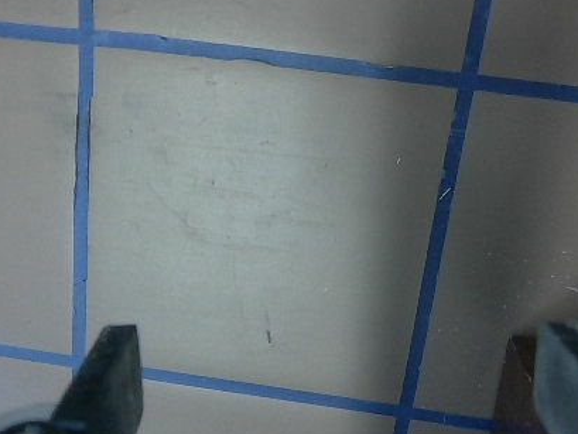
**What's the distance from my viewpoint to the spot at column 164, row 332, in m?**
0.476

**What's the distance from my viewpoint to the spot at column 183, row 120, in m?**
0.422

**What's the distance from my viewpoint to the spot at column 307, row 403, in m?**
0.484

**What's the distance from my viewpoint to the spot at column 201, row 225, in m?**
0.445

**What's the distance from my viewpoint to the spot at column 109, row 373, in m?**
0.124

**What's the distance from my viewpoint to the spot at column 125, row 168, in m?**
0.437

